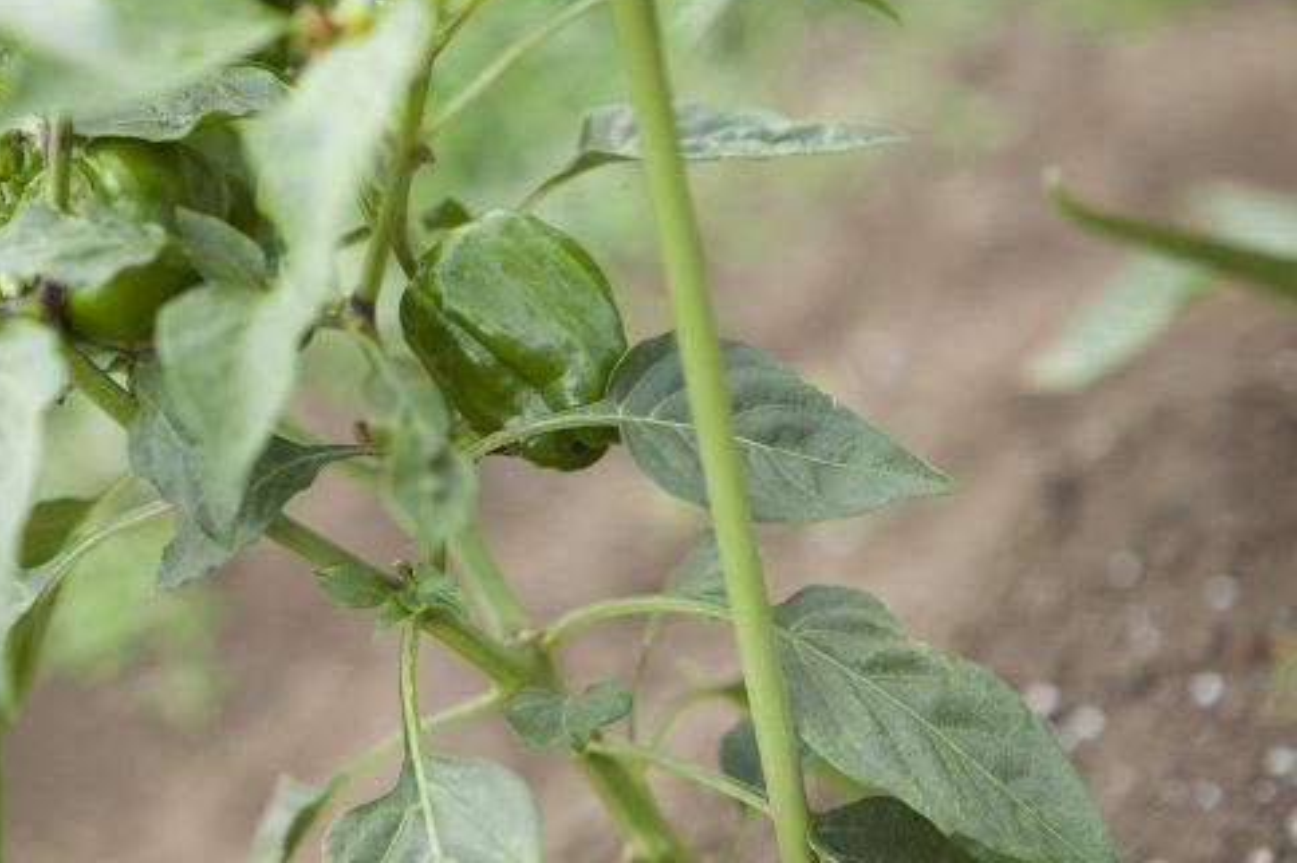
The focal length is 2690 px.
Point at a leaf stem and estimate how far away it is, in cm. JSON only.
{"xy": [392, 199], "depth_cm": 66.5}
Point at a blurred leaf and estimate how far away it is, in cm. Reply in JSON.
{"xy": [306, 210], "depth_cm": 52.2}
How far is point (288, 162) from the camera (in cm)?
52.9
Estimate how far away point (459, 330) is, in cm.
74.8
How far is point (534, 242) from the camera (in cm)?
76.4
